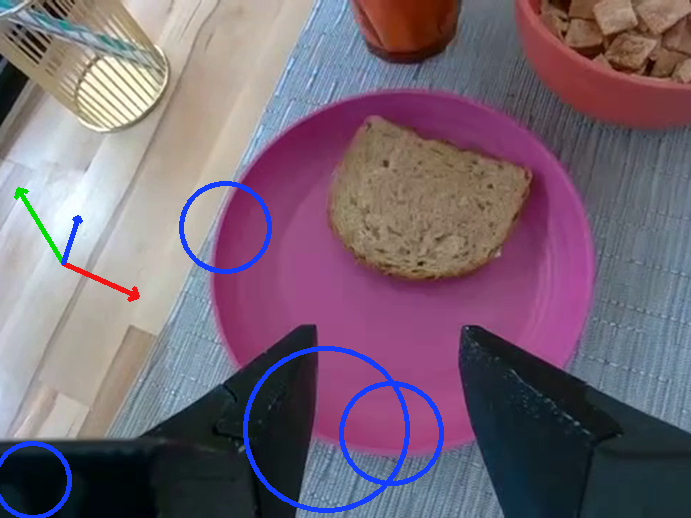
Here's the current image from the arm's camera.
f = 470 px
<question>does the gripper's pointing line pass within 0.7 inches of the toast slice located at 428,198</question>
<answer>no</answer>
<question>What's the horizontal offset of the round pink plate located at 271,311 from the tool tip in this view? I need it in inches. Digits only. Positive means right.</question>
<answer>-2.0</answer>
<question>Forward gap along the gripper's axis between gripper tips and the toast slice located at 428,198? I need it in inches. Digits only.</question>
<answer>5.8</answer>
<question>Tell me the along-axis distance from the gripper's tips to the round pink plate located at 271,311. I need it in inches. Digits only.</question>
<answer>5.3</answer>
